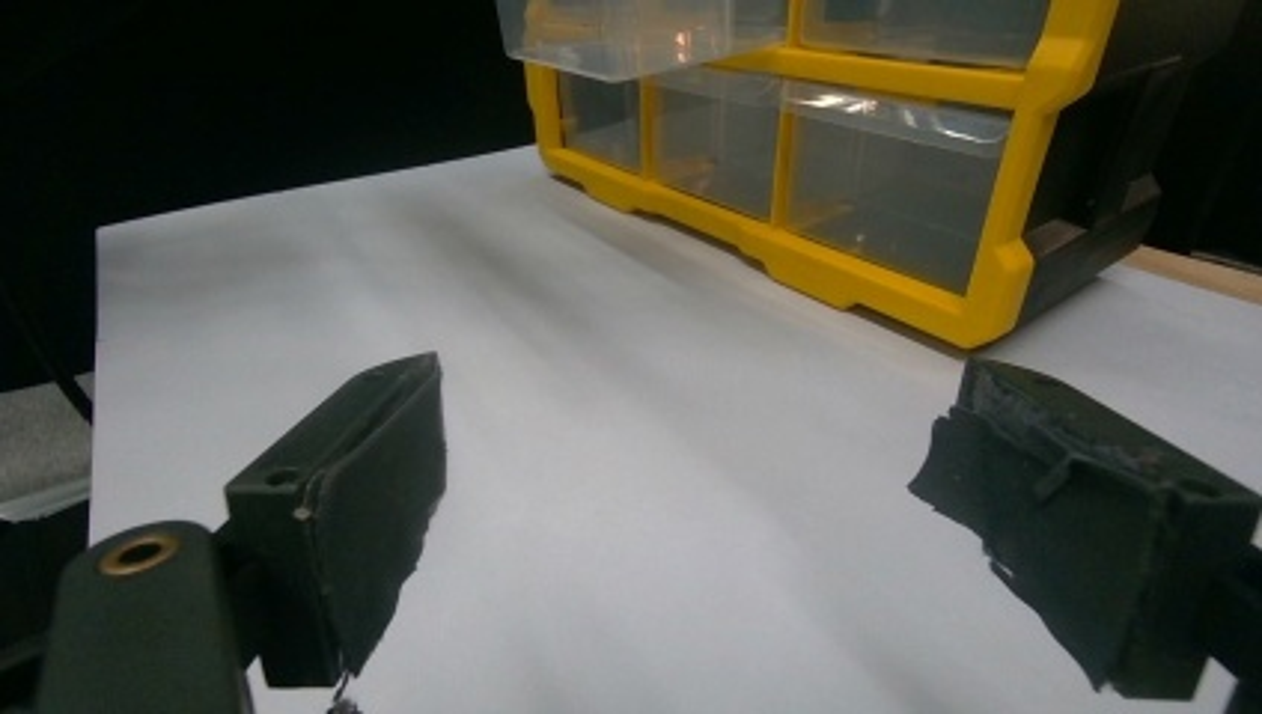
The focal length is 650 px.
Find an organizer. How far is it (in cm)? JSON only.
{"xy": [912, 153], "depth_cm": 28.8}
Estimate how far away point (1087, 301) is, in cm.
33.4
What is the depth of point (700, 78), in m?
0.367
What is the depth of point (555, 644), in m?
0.183
